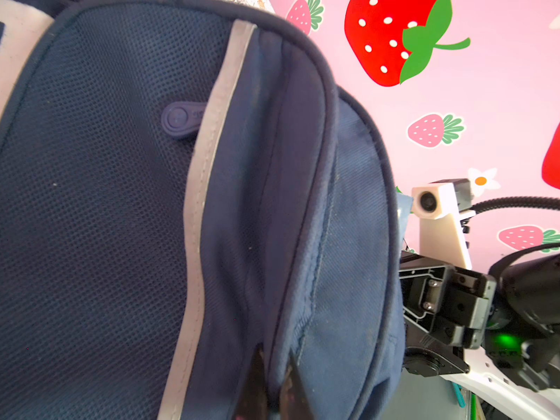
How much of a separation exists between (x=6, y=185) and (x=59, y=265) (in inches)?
1.45

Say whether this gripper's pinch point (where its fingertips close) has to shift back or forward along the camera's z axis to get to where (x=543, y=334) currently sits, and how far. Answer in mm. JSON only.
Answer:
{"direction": "forward", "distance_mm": 144}

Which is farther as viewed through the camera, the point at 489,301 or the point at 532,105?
the point at 532,105

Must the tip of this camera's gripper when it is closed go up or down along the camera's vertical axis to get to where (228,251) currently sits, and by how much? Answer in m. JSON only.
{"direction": "up", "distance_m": 0.038}

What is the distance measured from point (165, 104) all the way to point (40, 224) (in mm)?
69

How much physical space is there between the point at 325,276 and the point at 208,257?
0.050 meters

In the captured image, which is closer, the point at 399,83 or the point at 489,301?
the point at 489,301

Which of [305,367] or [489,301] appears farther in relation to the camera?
[489,301]

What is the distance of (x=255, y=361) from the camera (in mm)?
76

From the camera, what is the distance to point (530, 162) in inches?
17.79

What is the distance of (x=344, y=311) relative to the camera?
0.092m

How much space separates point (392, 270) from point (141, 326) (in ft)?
0.362

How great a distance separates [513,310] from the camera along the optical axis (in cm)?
24.7

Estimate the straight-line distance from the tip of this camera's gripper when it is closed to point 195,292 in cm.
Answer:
4.2

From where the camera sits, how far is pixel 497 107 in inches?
17.34

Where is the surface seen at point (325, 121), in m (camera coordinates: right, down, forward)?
(0.014, -0.025, 0.074)

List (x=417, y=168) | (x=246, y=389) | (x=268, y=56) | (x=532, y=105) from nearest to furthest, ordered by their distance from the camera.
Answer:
(x=246, y=389), (x=268, y=56), (x=532, y=105), (x=417, y=168)

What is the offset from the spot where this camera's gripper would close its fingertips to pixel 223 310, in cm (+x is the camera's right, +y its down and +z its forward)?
(-2.1, -1.4, 0.8)

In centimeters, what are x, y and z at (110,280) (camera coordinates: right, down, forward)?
(-7.2, 2.8, 9.7)

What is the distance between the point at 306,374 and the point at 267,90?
99 mm

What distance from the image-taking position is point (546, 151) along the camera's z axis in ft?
1.423

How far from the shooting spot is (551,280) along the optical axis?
0.214m

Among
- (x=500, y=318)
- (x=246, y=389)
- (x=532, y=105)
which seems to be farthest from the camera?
(x=532, y=105)

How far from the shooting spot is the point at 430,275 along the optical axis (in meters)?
0.220

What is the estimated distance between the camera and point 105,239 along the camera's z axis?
9.6 centimetres

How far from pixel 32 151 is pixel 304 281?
11.9 cm

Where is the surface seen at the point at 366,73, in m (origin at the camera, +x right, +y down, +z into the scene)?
(0.188, -0.277, 0.530)
